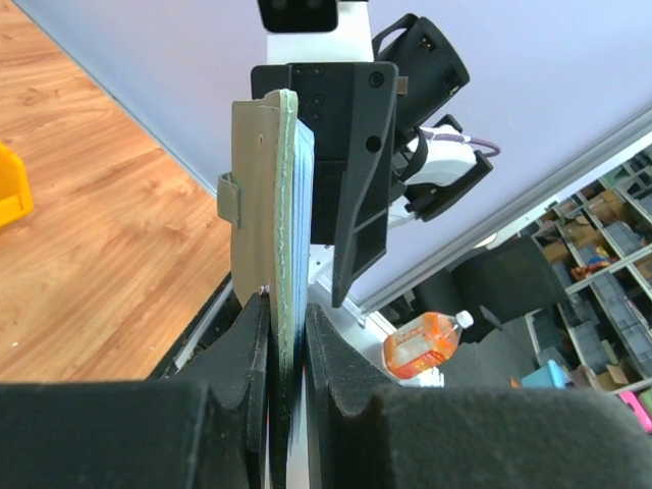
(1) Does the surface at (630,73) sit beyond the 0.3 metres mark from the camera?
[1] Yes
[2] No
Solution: [1]
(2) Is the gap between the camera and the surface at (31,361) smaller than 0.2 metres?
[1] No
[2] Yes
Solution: [1]
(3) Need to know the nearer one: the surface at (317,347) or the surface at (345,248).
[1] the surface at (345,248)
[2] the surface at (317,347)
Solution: [2]
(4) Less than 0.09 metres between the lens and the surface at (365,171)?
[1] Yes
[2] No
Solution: [2]
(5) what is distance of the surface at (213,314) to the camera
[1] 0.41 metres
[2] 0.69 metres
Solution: [2]
